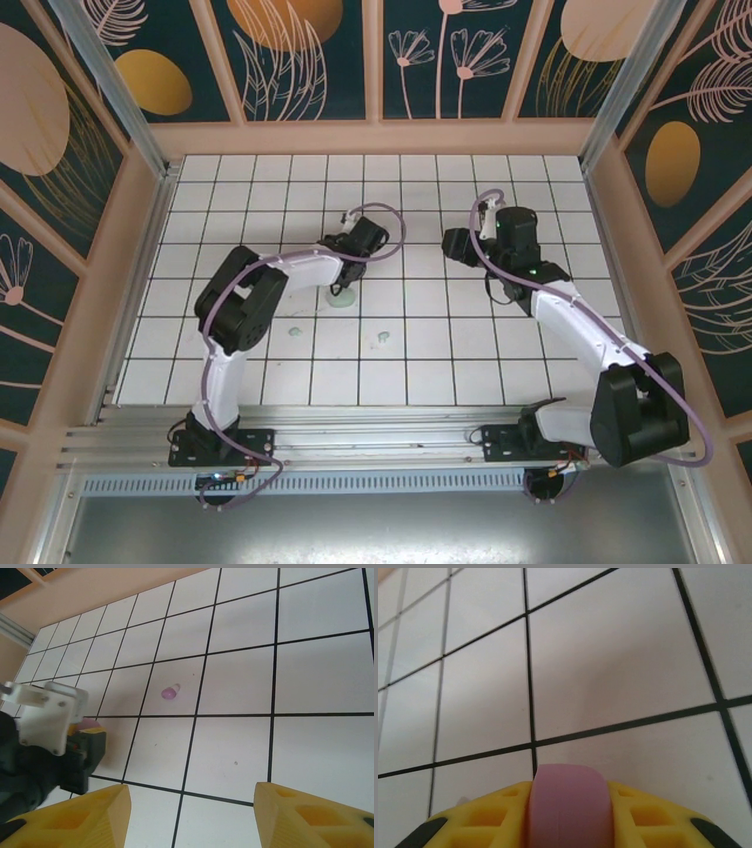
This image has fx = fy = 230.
left or right to line up w/ the pale purple earbud at x=170, y=692?
Answer: left
Robot self-check: advance 10cm in gripper direction; still short of the pale purple earbud at x=170, y=692? True or false?
Answer: true
